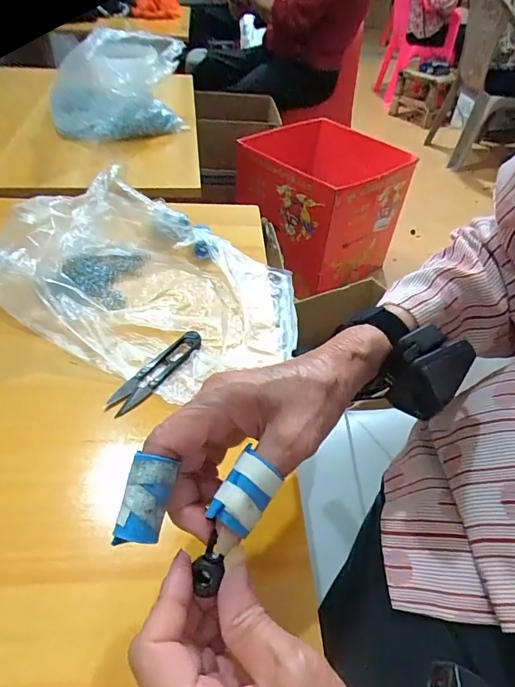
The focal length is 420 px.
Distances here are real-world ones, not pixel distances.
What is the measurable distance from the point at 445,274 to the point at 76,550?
304 millimetres

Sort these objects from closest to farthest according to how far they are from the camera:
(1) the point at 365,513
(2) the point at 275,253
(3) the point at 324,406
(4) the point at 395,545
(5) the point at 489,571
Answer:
(3) the point at 324,406
(5) the point at 489,571
(4) the point at 395,545
(1) the point at 365,513
(2) the point at 275,253

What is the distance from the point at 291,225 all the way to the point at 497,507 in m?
0.93

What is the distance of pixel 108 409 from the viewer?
13.19 inches

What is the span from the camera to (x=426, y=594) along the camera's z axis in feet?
0.85

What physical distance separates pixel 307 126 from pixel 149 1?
671 mm

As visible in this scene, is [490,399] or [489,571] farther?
[490,399]

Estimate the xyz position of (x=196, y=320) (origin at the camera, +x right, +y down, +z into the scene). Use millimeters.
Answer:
(-60, -22, 412)

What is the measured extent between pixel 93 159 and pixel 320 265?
0.69 m

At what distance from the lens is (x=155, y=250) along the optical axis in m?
0.47

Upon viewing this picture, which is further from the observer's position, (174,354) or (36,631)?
(174,354)

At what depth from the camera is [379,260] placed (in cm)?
135.9

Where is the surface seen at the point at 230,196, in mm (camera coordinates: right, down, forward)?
(-84, -465, 1327)

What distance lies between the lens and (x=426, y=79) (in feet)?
7.86

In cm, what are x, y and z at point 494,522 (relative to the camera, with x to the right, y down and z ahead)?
(14.4, 10.9, 25.5)

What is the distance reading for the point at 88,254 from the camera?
1.443 feet

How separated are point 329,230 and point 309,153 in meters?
0.35

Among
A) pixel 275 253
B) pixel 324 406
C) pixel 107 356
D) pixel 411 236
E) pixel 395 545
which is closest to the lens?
pixel 324 406

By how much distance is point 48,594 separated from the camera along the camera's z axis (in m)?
0.24

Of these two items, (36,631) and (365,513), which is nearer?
(36,631)

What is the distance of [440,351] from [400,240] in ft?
4.53

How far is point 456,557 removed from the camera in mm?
270

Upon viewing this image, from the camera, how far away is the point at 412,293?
0.949 ft
